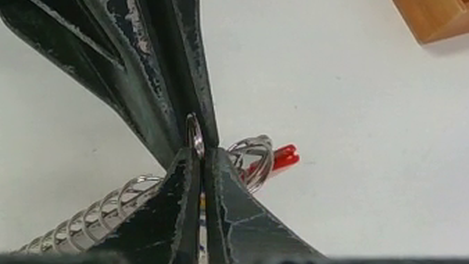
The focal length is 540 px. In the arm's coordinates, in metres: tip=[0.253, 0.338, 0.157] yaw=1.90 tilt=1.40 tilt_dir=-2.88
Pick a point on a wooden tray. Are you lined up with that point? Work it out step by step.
Wooden tray: at (447, 0)
Where the gripper would land if lowered straight down: (99, 262)
Gap right in the picture: about 0.228 m
Gap up in the picture: about 0.193 m
Picture right, in the arm's axes = (cos(yaw), sin(yaw)) = (cos(1.90), sin(1.90)) = (-0.323, 0.946)
Picture up, in the arm's axes = (-sin(yaw), cos(yaw)) = (-0.946, -0.323)
Move = gap right * picture right + gap up * picture up = 0.228 * (-0.323, 0.946) + 0.193 * (-0.946, -0.323) = (-0.256, 0.153) m
New position = tip + move = (0.253, 0.338) + (-0.256, 0.153) = (-0.003, 0.491) m
Length of the move = sqrt((-0.256)^2 + 0.153^2) = 0.298 m
Lined up (within 0.02 m)? 0.298 >= 0.02, so no
